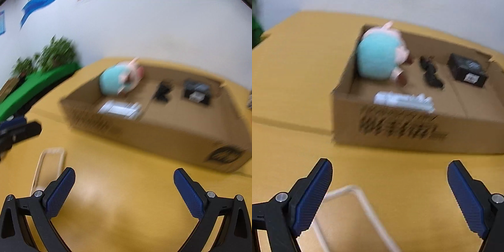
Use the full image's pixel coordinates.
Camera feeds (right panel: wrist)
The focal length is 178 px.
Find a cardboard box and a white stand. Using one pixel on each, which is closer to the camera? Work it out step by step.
Cardboard box: at (434, 131), depth ≈ 24.8 cm
White stand: at (403, 99), depth ≈ 32.4 cm
Depths: 24.8 < 32.4
Closer: cardboard box
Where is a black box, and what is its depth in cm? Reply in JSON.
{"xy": [468, 71], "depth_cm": 44.7}
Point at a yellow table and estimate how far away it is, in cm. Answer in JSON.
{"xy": [257, 143], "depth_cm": 22.4}
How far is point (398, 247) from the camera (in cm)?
16.8
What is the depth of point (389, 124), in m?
0.24
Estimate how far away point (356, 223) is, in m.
0.18
